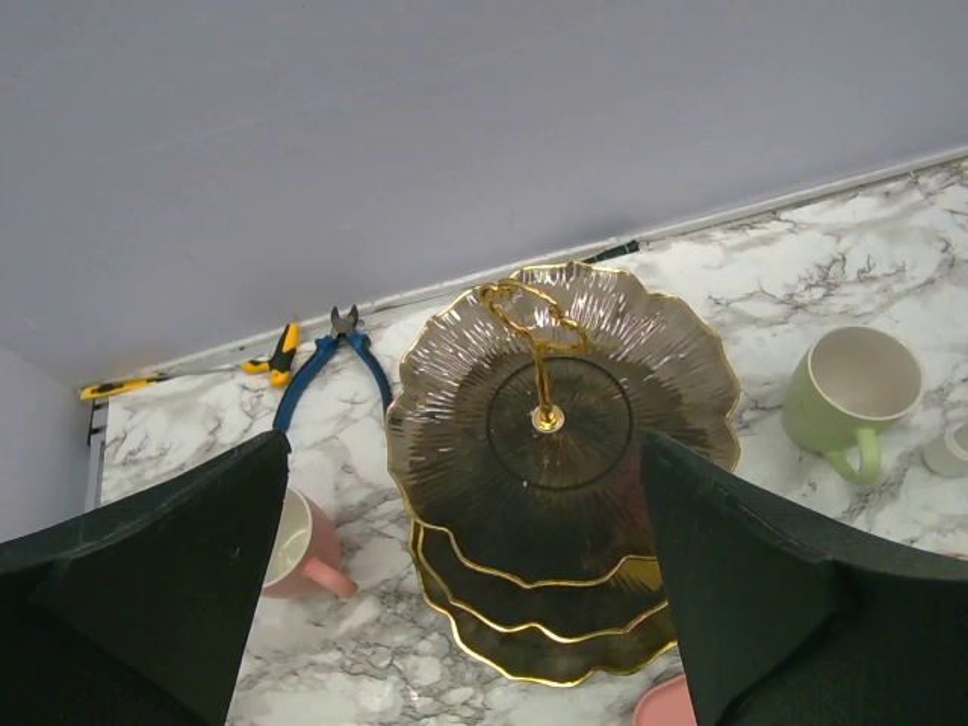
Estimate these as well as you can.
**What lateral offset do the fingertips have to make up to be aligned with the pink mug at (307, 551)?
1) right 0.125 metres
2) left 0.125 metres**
2

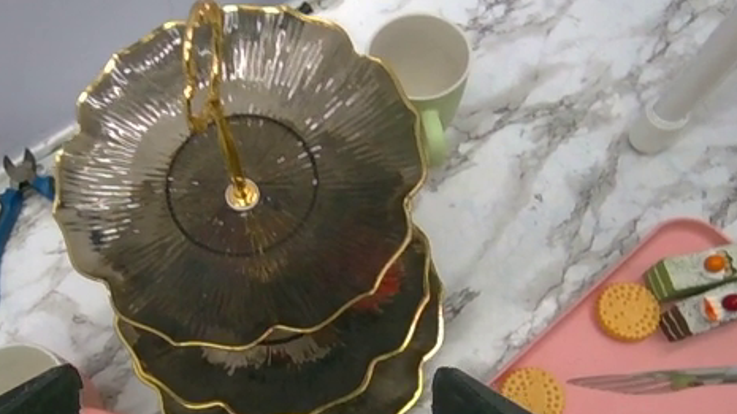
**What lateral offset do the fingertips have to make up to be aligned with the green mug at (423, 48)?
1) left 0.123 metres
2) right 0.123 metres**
2

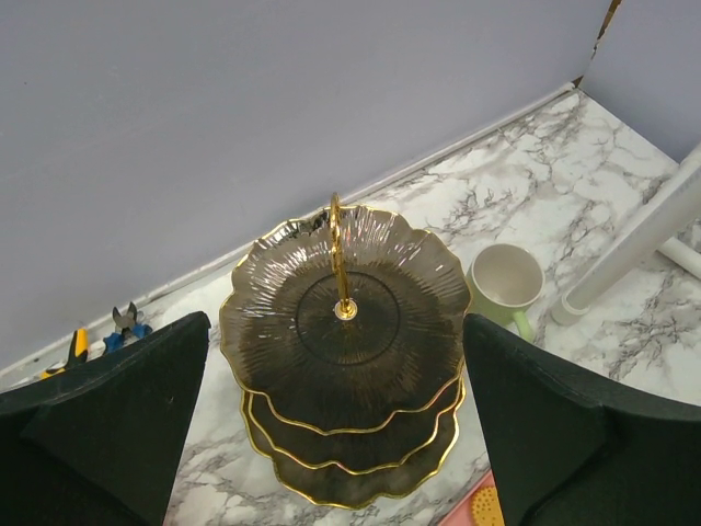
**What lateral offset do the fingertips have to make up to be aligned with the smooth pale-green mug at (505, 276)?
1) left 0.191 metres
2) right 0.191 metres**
2

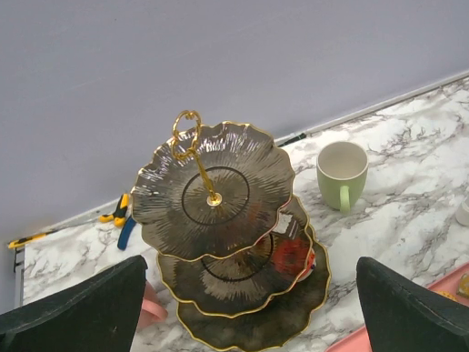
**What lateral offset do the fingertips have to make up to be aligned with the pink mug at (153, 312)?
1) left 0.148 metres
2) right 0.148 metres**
1

